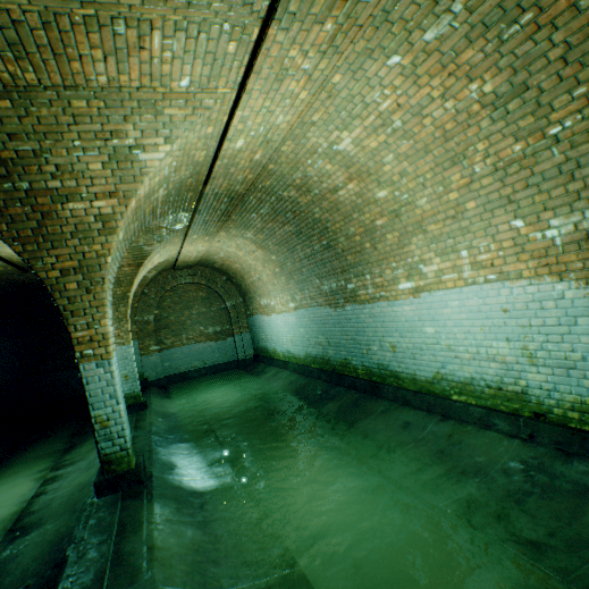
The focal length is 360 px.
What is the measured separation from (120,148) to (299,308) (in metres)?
6.80

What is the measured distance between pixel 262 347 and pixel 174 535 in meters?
10.6

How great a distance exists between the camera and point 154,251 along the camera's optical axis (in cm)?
913

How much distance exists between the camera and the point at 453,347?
17.6 ft

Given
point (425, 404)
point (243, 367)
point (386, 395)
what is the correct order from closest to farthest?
point (425, 404)
point (386, 395)
point (243, 367)

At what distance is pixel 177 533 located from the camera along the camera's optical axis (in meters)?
3.67

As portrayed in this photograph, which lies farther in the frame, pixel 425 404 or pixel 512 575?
pixel 425 404

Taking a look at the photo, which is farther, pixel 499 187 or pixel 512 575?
pixel 499 187

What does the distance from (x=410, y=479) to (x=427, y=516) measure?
0.59 metres

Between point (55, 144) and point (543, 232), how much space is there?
513 centimetres

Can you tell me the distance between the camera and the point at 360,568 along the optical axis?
3.29 meters

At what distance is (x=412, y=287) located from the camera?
19.4 feet

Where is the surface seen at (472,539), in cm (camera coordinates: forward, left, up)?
(347, -172, -239)

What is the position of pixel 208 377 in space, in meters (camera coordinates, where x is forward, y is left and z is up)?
(15.02, 3.70, -3.56)

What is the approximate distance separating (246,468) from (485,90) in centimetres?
587

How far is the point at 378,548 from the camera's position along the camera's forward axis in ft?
11.5

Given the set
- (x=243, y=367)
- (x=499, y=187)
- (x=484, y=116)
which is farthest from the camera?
(x=243, y=367)

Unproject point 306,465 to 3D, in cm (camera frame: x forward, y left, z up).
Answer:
(559, -19, -273)

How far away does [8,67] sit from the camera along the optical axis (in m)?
2.91

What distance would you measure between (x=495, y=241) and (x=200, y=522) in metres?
4.80

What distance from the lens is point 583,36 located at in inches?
119

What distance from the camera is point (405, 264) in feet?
19.5

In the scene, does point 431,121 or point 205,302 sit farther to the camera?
point 205,302
